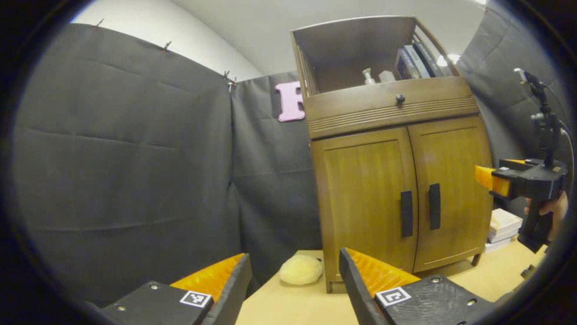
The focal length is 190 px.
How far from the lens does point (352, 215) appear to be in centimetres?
46.0

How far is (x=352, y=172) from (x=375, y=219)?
156mm

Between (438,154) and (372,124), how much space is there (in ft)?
0.684

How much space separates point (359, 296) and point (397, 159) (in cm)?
44.2

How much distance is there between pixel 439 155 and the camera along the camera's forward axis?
0.382 metres

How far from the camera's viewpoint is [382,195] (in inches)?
17.31

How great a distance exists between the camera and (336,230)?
46.8 cm

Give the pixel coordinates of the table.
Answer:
(292, 316)

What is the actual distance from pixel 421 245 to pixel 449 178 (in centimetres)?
21.9

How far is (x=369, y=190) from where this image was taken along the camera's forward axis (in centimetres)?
45.1

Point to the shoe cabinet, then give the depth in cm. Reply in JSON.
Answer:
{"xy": [399, 168], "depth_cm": 43.0}

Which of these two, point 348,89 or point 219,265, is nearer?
point 219,265

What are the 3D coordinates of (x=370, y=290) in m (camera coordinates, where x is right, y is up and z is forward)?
(0.046, -0.083, 0.077)

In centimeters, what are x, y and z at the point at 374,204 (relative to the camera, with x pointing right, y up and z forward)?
(22.3, -12.4, 44.5)

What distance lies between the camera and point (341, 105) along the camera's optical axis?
0.484 metres

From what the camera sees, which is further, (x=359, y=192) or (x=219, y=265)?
(x=359, y=192)

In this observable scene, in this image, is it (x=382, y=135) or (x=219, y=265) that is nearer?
(x=219, y=265)

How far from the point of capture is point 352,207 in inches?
18.15

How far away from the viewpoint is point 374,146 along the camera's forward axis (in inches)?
17.81
